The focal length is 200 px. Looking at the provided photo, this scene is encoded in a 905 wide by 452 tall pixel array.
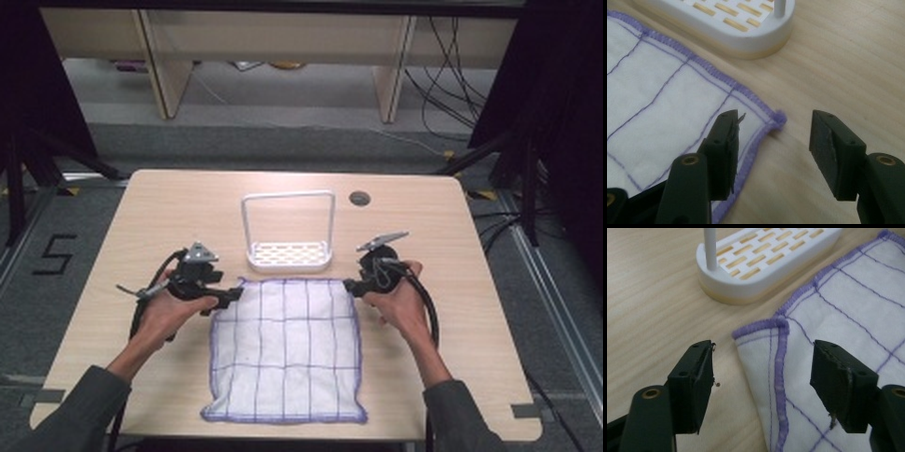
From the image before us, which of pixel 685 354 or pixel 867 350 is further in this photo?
pixel 867 350

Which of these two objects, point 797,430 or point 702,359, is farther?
point 797,430

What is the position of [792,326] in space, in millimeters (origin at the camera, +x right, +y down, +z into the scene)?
(29, -11, 165)

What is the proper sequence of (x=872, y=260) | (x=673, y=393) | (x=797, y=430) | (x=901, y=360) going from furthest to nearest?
(x=872, y=260)
(x=901, y=360)
(x=797, y=430)
(x=673, y=393)

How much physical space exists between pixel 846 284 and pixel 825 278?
0.82 inches

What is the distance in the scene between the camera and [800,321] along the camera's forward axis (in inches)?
6.62

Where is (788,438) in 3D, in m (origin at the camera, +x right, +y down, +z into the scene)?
(0.020, 0.061, 0.126)

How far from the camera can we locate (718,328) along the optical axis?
157mm

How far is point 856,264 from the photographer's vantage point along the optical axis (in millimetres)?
210

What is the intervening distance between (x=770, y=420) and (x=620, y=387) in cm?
10.0

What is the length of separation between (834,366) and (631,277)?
0.587 feet

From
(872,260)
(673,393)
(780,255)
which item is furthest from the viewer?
(872,260)

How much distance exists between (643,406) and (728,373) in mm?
83

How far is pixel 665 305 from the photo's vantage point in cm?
16.1

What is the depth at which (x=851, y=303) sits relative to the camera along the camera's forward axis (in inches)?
7.24

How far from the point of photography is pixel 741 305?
6.65 inches

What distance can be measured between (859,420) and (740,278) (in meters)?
0.13

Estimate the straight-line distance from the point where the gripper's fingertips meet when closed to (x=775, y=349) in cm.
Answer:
4.1

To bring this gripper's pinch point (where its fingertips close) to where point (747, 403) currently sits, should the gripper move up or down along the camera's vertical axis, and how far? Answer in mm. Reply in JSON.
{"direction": "down", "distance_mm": 34}

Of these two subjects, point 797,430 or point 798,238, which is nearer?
point 797,430

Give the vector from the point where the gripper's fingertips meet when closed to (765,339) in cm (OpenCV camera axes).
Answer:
(0.3, -0.8, 4.1)

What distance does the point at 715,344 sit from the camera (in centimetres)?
14.7

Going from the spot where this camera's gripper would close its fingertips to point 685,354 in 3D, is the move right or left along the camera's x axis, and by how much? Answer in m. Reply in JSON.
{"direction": "left", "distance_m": 0.034}

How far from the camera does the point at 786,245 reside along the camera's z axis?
0.19 metres

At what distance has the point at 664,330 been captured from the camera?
0.495 ft

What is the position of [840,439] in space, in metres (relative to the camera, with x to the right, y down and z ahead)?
(0.053, 0.062, 0.129)

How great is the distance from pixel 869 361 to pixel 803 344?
0.170ft
